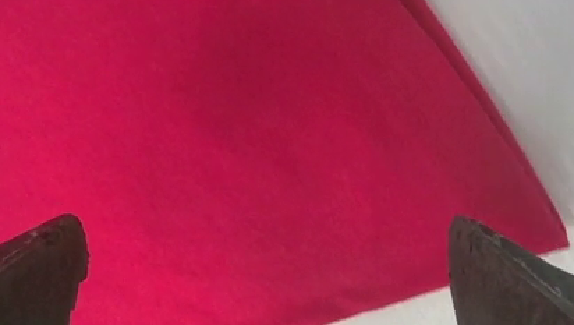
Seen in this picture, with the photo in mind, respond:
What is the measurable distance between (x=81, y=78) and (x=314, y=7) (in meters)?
0.081

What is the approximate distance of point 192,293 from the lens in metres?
0.212

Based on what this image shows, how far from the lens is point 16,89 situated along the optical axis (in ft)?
0.654

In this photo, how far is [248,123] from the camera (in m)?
0.175

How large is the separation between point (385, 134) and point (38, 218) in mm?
136

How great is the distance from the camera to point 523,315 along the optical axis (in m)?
0.097

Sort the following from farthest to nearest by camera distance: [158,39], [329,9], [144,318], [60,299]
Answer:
1. [144,318]
2. [158,39]
3. [329,9]
4. [60,299]

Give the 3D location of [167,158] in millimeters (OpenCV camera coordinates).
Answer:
(-38, -1, 190)

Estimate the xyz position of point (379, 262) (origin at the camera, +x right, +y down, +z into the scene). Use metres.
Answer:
(0.028, 0.030, 0.181)

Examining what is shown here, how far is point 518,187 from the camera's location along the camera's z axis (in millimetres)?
157

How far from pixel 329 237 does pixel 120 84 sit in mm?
80

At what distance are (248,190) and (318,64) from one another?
4.7 cm

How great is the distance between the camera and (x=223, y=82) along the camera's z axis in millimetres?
172

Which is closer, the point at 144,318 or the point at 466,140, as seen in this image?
the point at 466,140

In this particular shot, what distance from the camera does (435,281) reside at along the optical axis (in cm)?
17.7

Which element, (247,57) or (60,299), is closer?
(60,299)

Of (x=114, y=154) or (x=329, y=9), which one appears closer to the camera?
(x=329, y=9)

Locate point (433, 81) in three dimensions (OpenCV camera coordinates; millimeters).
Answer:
(38, -21, 152)

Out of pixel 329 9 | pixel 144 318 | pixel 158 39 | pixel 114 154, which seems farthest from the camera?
pixel 144 318

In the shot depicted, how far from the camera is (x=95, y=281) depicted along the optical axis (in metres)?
0.226

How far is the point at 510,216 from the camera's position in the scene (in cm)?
16.1

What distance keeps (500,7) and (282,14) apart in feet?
0.179

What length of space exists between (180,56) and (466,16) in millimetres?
80
